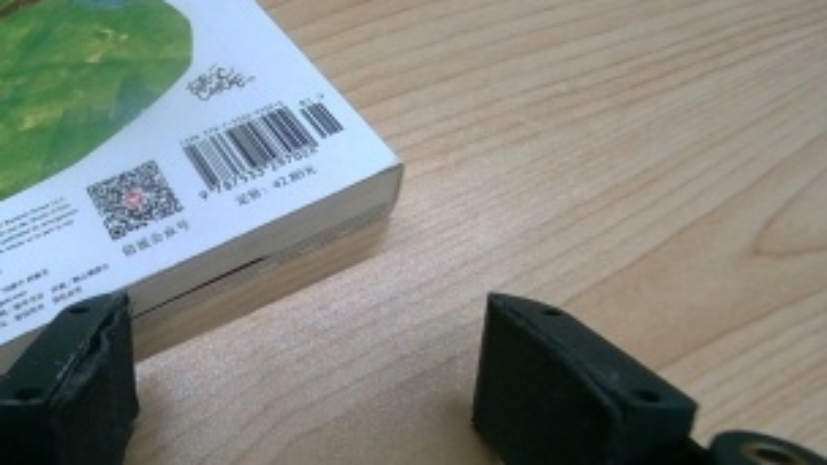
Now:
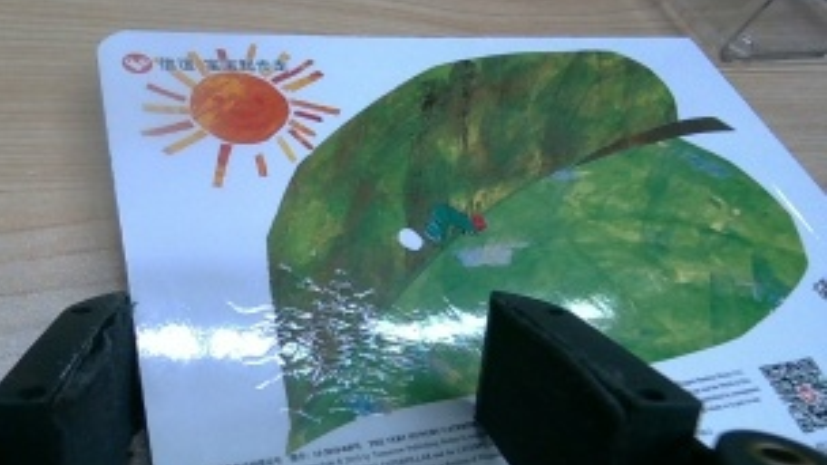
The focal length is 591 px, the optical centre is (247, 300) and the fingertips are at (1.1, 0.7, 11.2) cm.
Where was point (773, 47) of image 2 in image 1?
out of view
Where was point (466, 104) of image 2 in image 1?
out of view
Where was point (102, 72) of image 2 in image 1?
out of view
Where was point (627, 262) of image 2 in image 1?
out of view
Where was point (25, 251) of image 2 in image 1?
out of view
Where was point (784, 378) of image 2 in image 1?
[112, 190]
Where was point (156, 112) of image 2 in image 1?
out of view
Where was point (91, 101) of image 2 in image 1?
out of view
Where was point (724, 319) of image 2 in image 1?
[64, 151]
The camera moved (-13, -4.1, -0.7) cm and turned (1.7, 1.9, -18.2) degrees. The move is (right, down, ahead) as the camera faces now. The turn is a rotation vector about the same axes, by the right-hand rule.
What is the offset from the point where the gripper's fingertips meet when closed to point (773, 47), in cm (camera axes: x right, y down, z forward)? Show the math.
Match in image 1: out of view, so can't triangulate
Estimated depth ≈ 21.5 cm
Right of the camera ≈ 19.3 cm
Down from the camera ≈ -9.3 cm
From the fingertips = (right, down, depth) − fingertips = (19.3, -9.3, 21.5) − (1.1, 0.7, 11.2) = (18.2, -10.0, 10.3) cm
Is that point where the fingertips would close? no
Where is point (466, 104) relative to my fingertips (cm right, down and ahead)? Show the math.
Match in image 1: out of view, so can't triangulate
Estimated depth ≈ 14.3 cm
Right of the camera = (x − centre x) × depth / focal length = (466 − 247) × 14.3 / 591 = 5.3 cm
Down from the camera = (y − centre y) × depth / focal length = (104 − 300) × 14.3 / 591 = -4.7 cm
From the fingertips = (right, down, depth) − fingertips = (5.3, -4.7, 14.3) − (1.1, 0.7, 11.2) = (4.2, -5.4, 3.1) cm
Is that point where the fingertips would close? no
